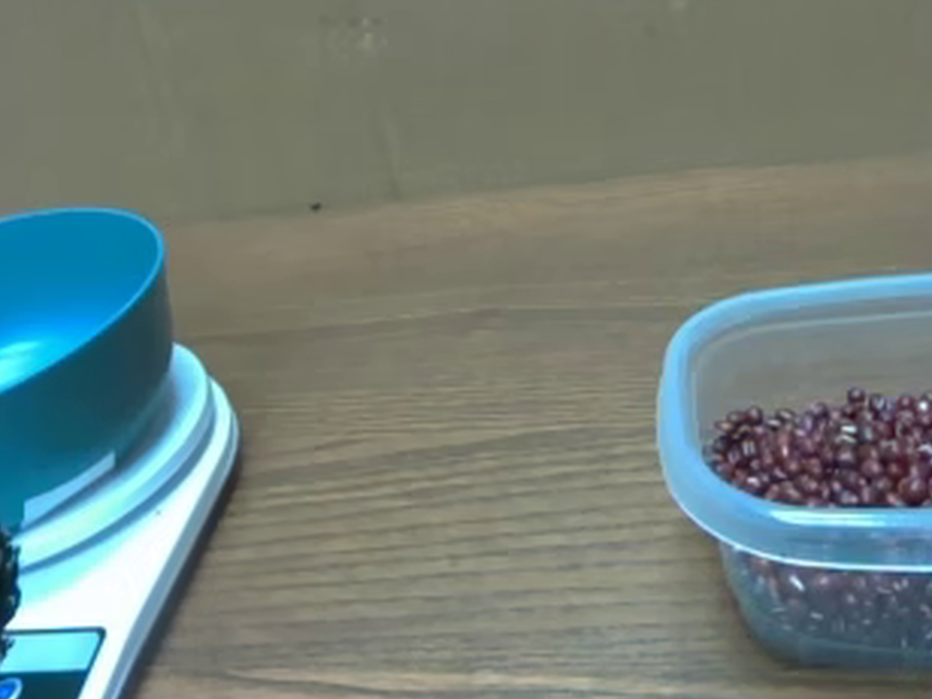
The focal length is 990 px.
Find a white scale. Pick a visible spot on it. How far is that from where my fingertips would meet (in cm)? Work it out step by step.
Where the fingertips would meet: pixel (498, 571), depth: about 9.5 cm
White scale: pixel (116, 528), depth: about 35.6 cm
Ahead = object depth - fingertip depth = 35.6 - 9.5 = 26.1 cm
Right of the fingertips: about -14.0 cm
Down from the fingertips: about 8.1 cm
Distance = sqrt(ahead^2 + right^2 + down^2) = sqrt(26.1^2 + (-14.0)^2 + 8.1^2) = 30.7 cm
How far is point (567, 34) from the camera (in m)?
0.591
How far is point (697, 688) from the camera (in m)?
0.291
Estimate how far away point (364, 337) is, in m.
0.503
